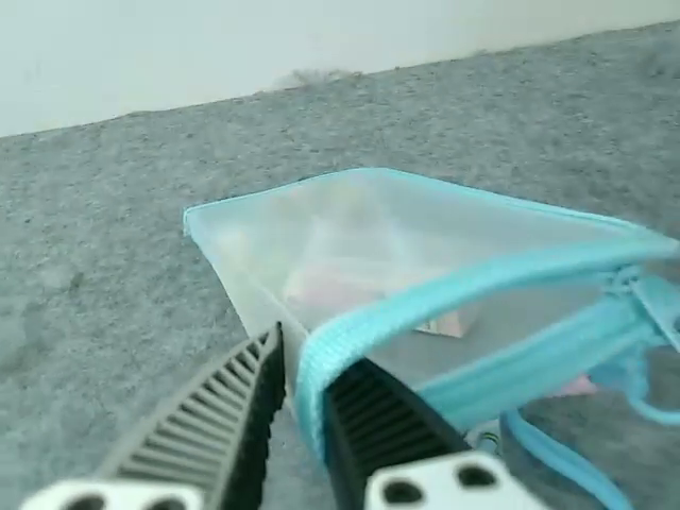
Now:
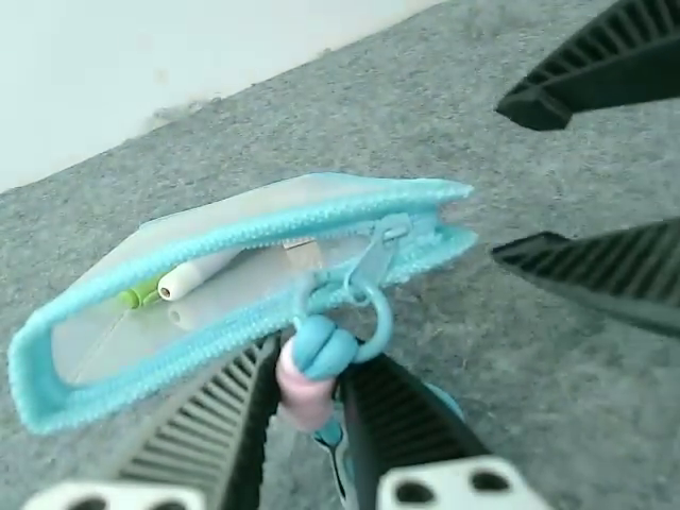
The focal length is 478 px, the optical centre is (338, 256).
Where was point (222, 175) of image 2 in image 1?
[349, 151]
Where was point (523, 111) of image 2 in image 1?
moved
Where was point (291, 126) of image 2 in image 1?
[430, 120]
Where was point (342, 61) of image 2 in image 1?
[497, 66]
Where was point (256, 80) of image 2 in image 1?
[401, 64]
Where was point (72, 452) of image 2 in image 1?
[152, 385]
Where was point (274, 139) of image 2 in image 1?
[410, 128]
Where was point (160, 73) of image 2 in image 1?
[312, 34]
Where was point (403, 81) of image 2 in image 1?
[561, 102]
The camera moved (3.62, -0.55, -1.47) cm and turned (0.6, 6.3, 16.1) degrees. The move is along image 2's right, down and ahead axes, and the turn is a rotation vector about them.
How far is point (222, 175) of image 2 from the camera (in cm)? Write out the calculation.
Match in image 1: (349, 151)
Lens distortion: small
With the camera's turn undone = (349, 151) rotated by (-0.6, -6.3, -16.1) degrees = (268, 164)
Parallax in x = 268 - 222 = 46 px
Pixels from centre = 268 - 338 = -70 px
Depth = (focal length * move right - pixels from centre * move ahead) / parallax = (478 * 3.62 - (-70) * (-1.47)) / 46 = (1730.36 - 102.9) / 46 = 1627.46 / 46 = 35.4 cm
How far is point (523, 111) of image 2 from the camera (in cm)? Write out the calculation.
Match in image 1: it moved, so can't triangulate
Depth: about 12.3 cm
